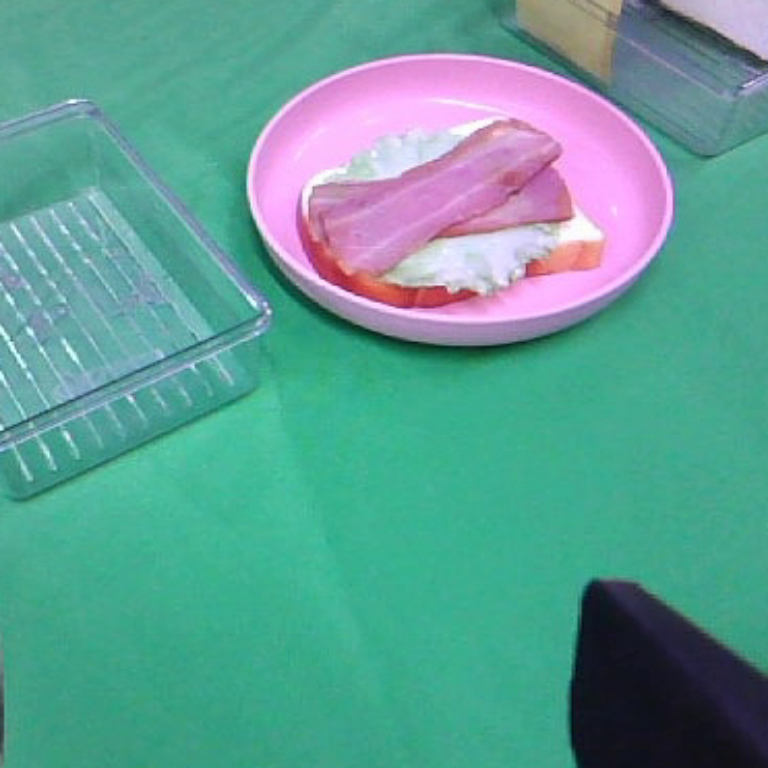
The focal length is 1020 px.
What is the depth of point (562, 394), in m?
0.465
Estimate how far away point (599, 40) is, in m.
0.595
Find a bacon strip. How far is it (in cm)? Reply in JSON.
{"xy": [375, 226], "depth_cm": 49.5}
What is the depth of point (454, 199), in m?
0.500
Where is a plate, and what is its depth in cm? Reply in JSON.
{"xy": [613, 170], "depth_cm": 54.1}
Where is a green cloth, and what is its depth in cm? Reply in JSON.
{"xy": [288, 626], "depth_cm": 39.2}
